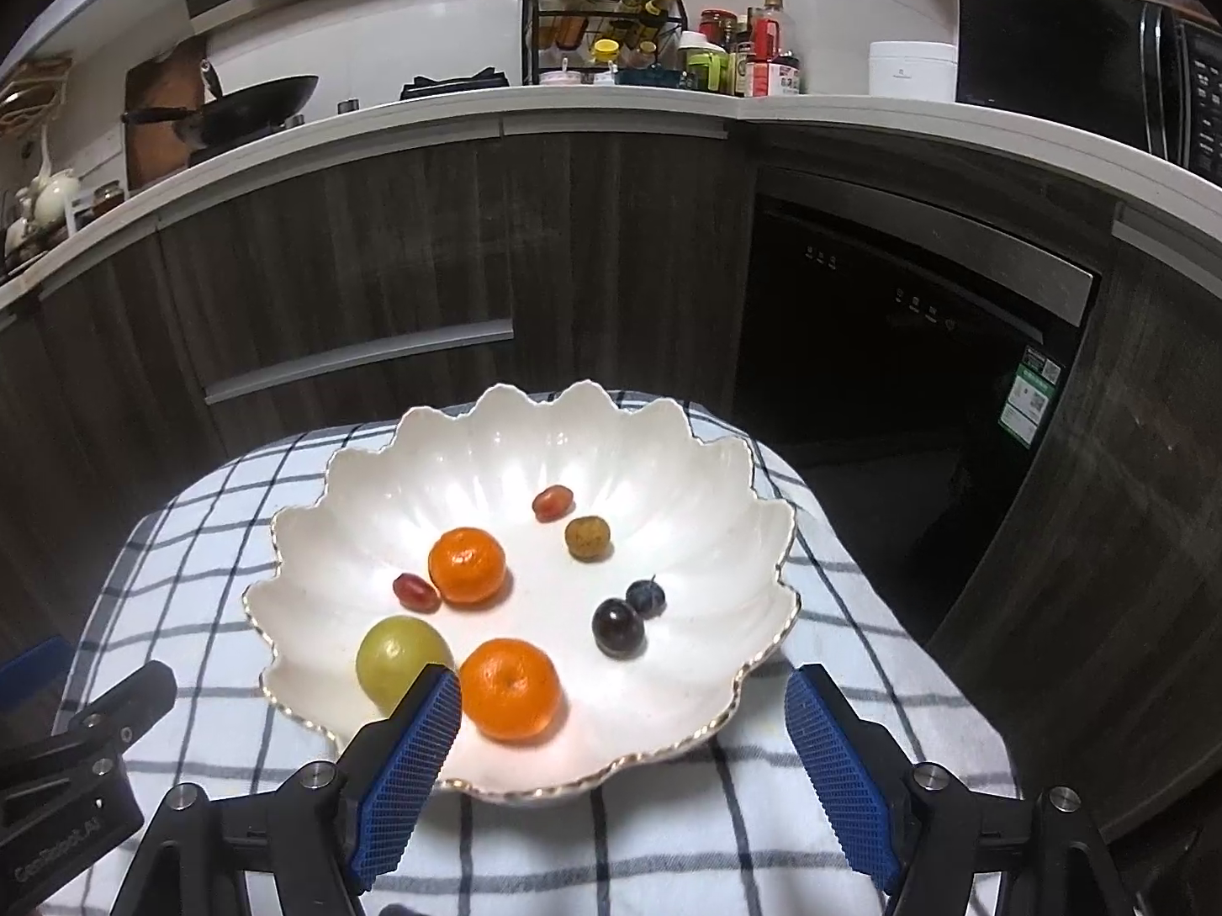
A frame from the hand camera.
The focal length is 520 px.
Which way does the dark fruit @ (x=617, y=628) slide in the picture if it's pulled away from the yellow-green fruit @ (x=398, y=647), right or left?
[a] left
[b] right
b
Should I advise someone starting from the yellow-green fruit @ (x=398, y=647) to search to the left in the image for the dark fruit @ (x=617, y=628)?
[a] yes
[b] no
b
